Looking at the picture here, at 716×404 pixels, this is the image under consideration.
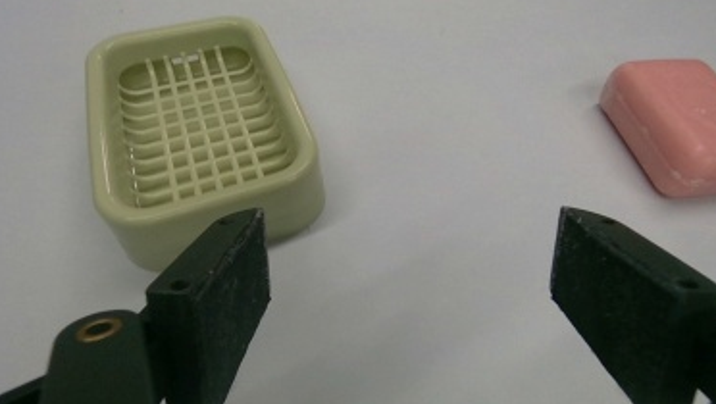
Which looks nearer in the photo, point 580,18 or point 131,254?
point 131,254

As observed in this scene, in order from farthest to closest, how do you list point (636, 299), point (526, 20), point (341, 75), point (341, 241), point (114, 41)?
point (526, 20), point (341, 75), point (114, 41), point (341, 241), point (636, 299)

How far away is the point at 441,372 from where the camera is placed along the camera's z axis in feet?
0.484

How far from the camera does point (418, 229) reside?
0.184 metres

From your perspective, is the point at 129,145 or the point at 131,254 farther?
the point at 129,145

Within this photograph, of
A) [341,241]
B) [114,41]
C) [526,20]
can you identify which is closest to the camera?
[341,241]

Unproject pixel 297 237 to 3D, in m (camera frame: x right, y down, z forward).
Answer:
(-0.026, 0.015, 0.180)

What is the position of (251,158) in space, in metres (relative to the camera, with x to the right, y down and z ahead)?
(-0.047, -0.019, 0.186)

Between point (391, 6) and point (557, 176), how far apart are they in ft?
0.558

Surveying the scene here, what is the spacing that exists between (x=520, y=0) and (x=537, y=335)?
253 mm

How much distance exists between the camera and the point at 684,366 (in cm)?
6.6

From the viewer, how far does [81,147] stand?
0.683 feet

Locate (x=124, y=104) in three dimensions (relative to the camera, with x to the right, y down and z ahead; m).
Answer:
(-0.110, -0.046, 0.199)

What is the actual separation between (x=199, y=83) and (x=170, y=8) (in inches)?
4.18

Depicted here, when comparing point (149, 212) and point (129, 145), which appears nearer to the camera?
point (149, 212)

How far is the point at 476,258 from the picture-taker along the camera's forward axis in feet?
0.577

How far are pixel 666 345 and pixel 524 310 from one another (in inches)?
3.94

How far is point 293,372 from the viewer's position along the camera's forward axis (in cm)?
14.7

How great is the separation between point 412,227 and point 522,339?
2.47 inches

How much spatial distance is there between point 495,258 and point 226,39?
0.573ft

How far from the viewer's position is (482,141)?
218 mm

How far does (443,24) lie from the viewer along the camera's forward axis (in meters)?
0.283

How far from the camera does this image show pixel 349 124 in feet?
0.731
